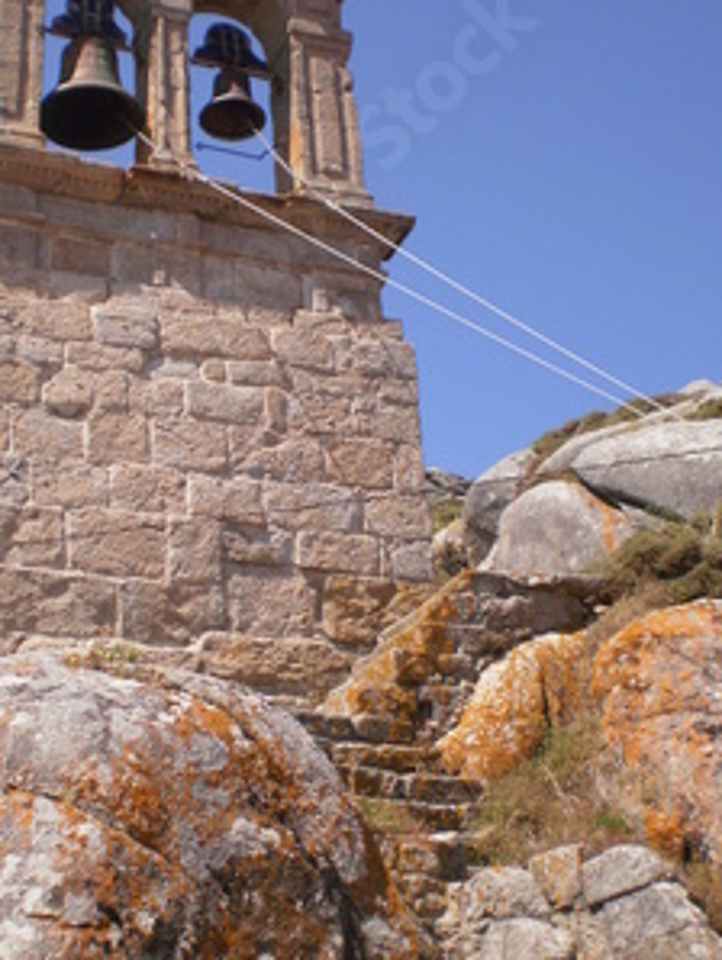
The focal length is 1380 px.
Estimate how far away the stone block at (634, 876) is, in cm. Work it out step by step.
Edges: (582, 898), (672, 865)
Physical size ~ 34.4 cm
Size in the image = sqrt((672 - 582)**2 + (898 - 865)**2) = 96 px
Depth = focal length * physical size / size in the image = 1380 * 34.4 / 96 = 494.5 cm
